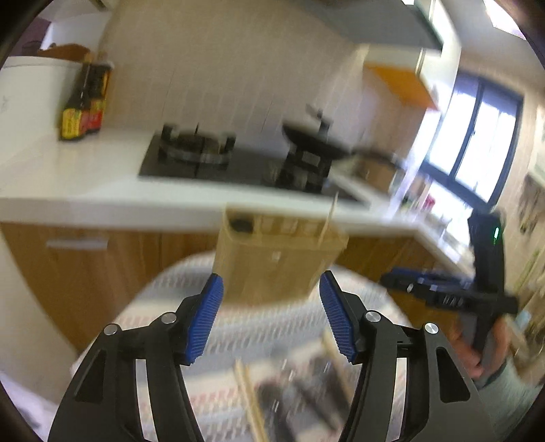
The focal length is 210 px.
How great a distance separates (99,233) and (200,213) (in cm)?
19.3

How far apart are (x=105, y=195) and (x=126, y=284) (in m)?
0.213

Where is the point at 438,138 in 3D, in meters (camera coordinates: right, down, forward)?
(1.366, -0.715, 1.204)

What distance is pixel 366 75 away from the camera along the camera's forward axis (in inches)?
35.55

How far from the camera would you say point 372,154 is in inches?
22.03

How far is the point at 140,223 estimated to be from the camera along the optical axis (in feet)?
0.962

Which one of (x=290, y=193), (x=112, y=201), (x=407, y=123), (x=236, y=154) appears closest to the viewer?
(x=112, y=201)

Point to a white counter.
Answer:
[85,190]

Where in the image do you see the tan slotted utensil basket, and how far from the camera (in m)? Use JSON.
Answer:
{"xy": [276, 258], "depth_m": 0.277}

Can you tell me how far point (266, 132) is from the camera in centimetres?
91.5

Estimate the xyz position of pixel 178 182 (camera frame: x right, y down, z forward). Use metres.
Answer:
(-0.181, -0.083, 0.368)

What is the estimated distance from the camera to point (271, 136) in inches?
37.05

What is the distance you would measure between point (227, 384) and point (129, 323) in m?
0.159

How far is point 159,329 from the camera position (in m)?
0.063

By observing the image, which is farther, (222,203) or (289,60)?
(289,60)

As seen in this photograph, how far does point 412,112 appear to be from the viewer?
43.01 inches

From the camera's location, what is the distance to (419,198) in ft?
3.749

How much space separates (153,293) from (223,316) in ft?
0.390

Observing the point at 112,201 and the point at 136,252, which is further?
the point at 136,252
